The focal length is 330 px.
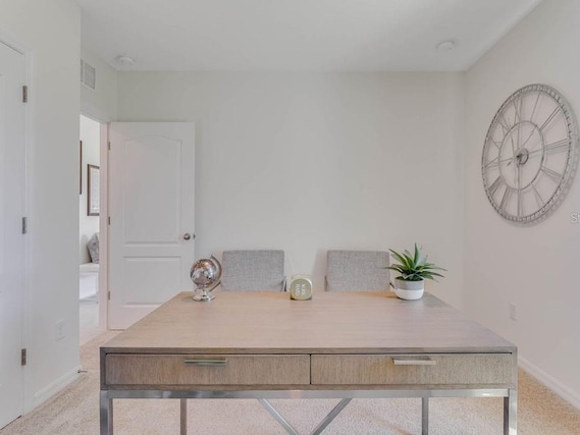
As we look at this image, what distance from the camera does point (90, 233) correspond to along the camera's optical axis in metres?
5.20

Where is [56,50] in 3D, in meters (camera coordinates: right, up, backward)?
(-1.54, 1.11, -2.23)

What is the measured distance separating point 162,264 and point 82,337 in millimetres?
989

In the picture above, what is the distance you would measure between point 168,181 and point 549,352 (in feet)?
11.2

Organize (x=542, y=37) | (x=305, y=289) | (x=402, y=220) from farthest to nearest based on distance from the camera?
1. (x=402, y=220)
2. (x=542, y=37)
3. (x=305, y=289)

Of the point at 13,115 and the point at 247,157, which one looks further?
the point at 247,157

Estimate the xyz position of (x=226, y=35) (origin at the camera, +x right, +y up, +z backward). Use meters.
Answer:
(-0.51, 1.48, -2.69)

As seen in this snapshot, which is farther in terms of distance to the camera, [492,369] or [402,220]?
[402,220]

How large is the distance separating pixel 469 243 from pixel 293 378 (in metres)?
2.76

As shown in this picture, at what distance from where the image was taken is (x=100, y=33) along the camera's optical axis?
271 cm

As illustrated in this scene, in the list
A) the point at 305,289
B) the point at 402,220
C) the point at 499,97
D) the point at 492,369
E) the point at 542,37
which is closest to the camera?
the point at 492,369

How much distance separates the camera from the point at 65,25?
2.31m

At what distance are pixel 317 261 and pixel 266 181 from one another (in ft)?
3.16

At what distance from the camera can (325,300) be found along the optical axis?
1.68 metres

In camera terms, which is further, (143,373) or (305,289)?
(305,289)

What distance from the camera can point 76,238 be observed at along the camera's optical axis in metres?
2.43

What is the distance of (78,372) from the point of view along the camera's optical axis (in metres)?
2.47

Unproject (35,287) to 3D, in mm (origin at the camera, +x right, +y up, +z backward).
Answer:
(-1552, -429, -2065)

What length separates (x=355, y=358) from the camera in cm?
107

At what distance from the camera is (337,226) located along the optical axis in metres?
3.34

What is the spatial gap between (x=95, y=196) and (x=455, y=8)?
5.31 metres

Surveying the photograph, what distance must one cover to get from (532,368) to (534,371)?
3 centimetres

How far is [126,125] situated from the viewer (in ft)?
10.8
